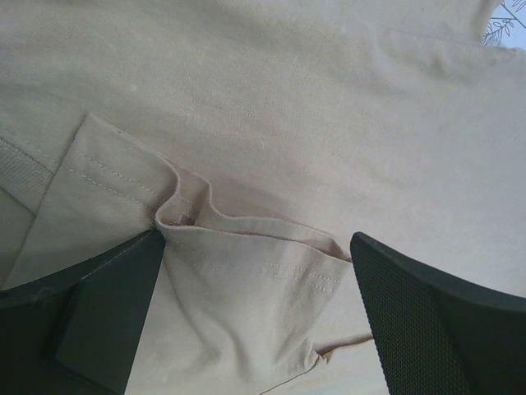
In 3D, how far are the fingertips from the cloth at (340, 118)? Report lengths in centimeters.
About 8.2cm from the cloth at (340, 118).
